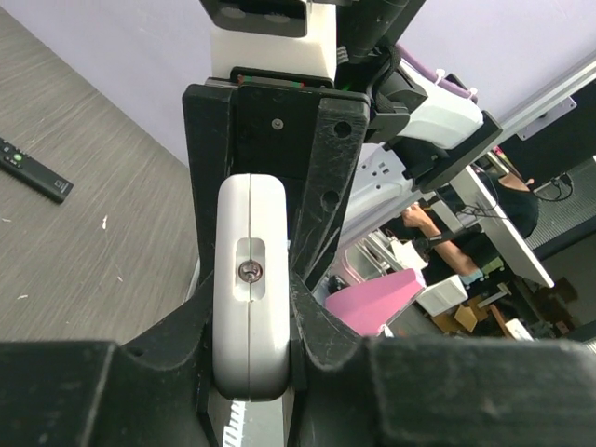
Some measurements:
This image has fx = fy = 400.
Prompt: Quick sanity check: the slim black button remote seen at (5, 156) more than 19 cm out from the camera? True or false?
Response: True

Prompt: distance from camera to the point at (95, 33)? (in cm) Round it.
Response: Estimated at 68 cm.

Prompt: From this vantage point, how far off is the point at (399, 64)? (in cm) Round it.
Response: Roughly 33 cm.

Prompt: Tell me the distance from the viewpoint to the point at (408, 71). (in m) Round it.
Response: 0.35 m or so.

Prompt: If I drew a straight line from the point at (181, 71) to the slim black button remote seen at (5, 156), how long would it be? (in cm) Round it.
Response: Roughly 37 cm in a straight line.

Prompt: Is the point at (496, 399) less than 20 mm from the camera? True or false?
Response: False

